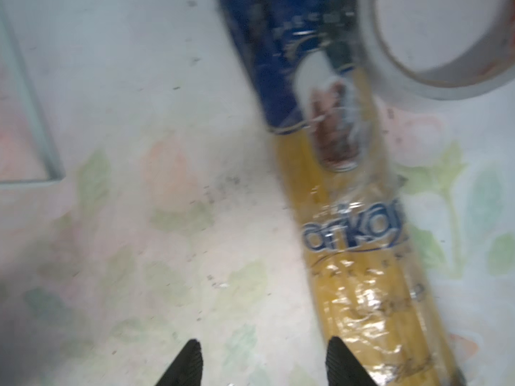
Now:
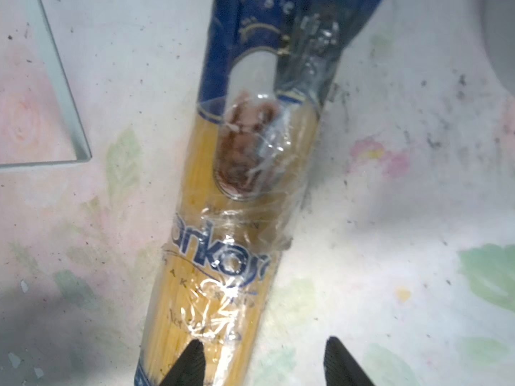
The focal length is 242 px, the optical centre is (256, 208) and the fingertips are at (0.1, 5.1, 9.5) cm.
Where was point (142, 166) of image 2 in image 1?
[111, 180]
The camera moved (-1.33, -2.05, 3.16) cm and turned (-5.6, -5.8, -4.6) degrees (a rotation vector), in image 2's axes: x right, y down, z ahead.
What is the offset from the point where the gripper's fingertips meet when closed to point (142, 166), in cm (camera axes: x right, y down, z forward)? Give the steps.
Same point in image 1: (111, 180)
Lens distortion: small
With the camera's turn undone = (111, 180) rotated by (5.6, 5.8, 4.6) degrees = (144, 148)
Shift in y = 148 - 166 = -18 px
Pixels from centre = 148 - 208 = -60 px
Depth = (focal length * move down - pixels from centre * move ahead) / shift = (242 * (-2.05) - (-60) * 3.16) / (-18) = (-496.1 - (-189.6)) / (-18) = -306.5 / (-18) = 17.0 cm
Right of the camera ≈ -8.0 cm
Down from the camera ≈ -2.7 cm
Offset = (right, down, depth) - fingertips = (-8.0, -2.7, 17.0) - (0.1, 5.1, 9.5) = (-8.1, -7.8, 7.5) cm
Between the fingers? no
